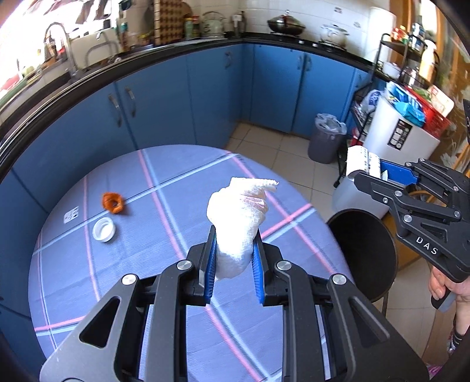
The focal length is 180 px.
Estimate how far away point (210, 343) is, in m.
0.15
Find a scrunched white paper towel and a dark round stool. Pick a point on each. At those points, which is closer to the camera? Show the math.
Scrunched white paper towel: pixel (237, 210), depth: about 10.5 cm
Dark round stool: pixel (366, 243), depth: about 37.4 cm
Compare the depths: 10.5 < 37.4
Closer: scrunched white paper towel
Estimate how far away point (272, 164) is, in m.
1.23
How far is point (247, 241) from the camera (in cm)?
9.8
